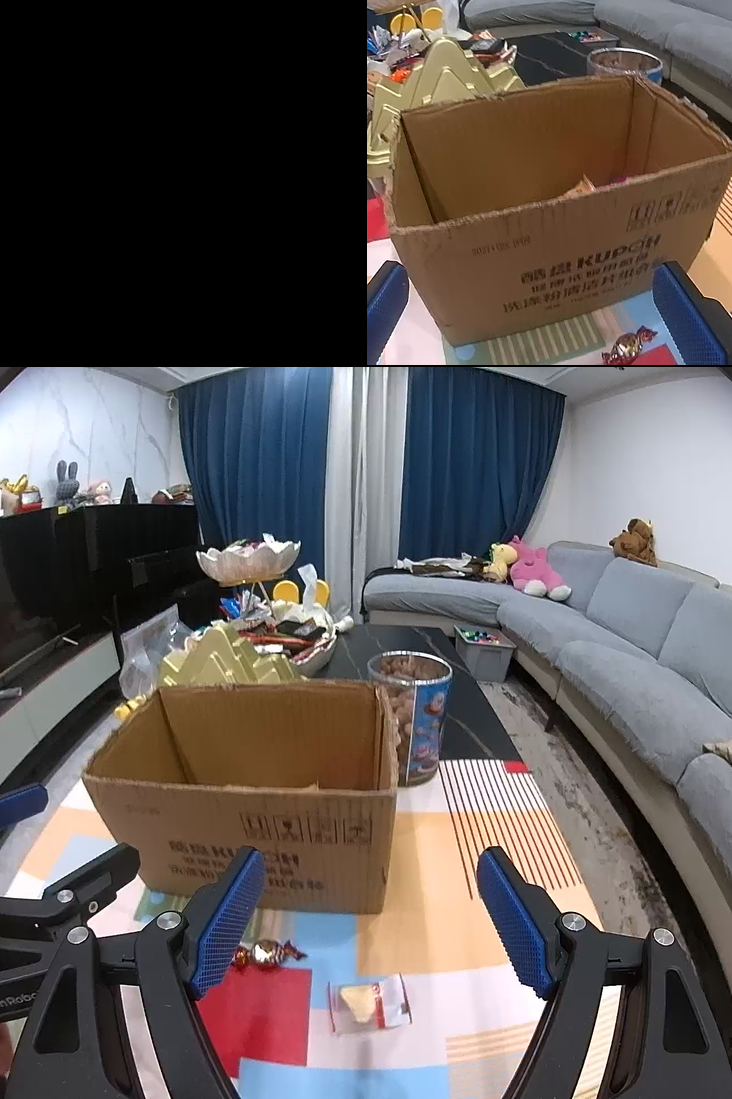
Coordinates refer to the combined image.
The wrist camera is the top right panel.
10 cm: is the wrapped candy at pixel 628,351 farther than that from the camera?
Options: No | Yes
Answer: Yes
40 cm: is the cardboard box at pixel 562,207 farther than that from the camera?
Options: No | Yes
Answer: No
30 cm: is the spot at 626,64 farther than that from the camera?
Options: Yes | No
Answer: Yes
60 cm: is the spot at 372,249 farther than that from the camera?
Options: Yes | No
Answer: No
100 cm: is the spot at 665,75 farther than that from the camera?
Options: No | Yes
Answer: Yes
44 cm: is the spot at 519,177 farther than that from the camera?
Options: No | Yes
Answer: No
